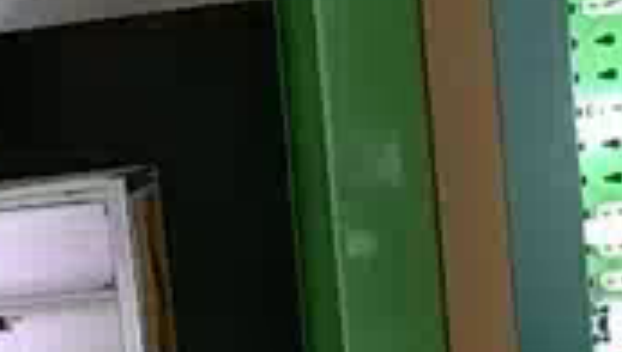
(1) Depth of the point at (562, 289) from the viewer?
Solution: 35.4 centimetres
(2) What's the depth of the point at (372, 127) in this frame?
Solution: 47.1 centimetres
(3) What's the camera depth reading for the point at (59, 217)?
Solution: 83.7 centimetres
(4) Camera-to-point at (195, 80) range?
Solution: 123.0 centimetres
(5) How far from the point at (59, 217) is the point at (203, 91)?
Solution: 44.5 centimetres
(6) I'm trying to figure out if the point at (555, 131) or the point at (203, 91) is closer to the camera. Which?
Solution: the point at (555, 131)
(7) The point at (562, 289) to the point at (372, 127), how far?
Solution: 15.6 centimetres
